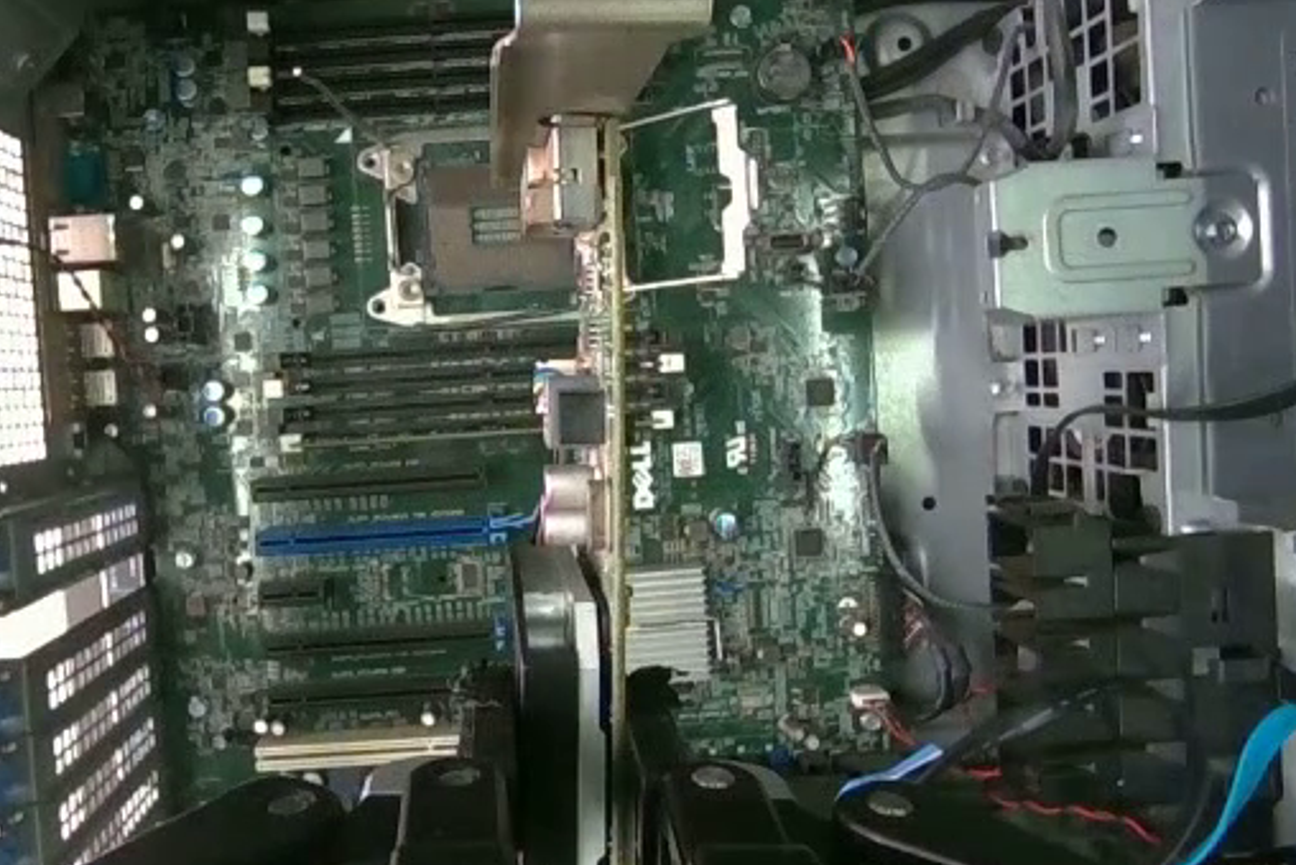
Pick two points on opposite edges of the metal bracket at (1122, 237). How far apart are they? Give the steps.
Physical size ≈ 4.8 cm
Edge pixels: (1119, 158), (1125, 311)
Size in the image = √((1125 − 1119)² + (311 − 158)²) = 153 px
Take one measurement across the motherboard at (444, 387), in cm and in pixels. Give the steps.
Physical size ≈ 30.5 cm
Edge pixels: (81, 415), (867, 356)
Size in the image = √((867 − 81)² + (415 − 356)²) = 788 px
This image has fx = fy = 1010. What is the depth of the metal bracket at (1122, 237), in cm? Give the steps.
Distance from the camera = focal length × physical size ÷ size in the image = 1010 × 4.8 ÷ 153 = 31.7 cm
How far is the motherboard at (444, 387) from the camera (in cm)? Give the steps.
Distance from the camera = focal length × physical size ÷ size in the image = 1010 × 30.5 ÷ 788 = 39.1 cm
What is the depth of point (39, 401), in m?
0.35
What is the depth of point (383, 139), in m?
0.39
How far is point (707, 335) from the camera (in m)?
0.39
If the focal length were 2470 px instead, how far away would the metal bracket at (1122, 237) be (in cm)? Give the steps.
Distance from the camera = focal length × physical size ÷ size in the image = 2470 × 4.8 ÷ 153 = 77.5 cm
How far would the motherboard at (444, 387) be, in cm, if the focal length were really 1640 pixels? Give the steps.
Distance from the camera = focal length × physical size ÷ size in the image = 1640 × 30.5 ÷ 788 = 63.5 cm
